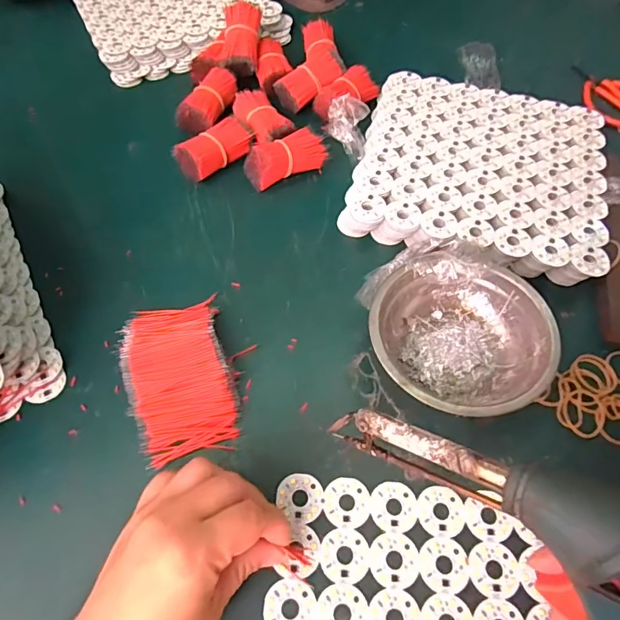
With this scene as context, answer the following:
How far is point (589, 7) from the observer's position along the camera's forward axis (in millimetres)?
653

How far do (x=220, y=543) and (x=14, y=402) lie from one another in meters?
0.199

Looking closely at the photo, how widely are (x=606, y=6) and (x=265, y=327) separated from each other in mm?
683

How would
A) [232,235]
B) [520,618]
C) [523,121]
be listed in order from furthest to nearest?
[523,121]
[232,235]
[520,618]

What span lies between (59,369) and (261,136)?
275 mm

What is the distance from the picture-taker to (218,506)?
0.861ft

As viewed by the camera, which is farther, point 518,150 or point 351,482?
point 518,150

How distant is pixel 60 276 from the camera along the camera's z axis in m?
0.392

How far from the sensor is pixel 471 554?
29.7 centimetres

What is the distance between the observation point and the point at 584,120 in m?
0.472

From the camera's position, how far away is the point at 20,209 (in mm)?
427

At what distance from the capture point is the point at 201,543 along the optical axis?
0.236m

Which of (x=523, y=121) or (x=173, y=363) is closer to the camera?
(x=173, y=363)

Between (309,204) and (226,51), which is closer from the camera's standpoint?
(309,204)

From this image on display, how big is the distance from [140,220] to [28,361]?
0.513 feet

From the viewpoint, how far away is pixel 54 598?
28.6 cm

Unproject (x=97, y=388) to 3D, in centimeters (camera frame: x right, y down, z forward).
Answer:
(-15.6, 5.8, 34.7)

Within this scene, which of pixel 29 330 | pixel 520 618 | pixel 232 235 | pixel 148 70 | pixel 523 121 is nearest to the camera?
pixel 520 618

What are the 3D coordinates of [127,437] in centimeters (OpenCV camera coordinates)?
(-12.8, 8.9, 32.9)

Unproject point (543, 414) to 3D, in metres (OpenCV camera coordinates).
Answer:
(0.172, 0.077, 0.346)

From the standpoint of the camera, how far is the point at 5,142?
475 mm

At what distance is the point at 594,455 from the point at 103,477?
34.2 cm

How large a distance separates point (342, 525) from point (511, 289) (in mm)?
210
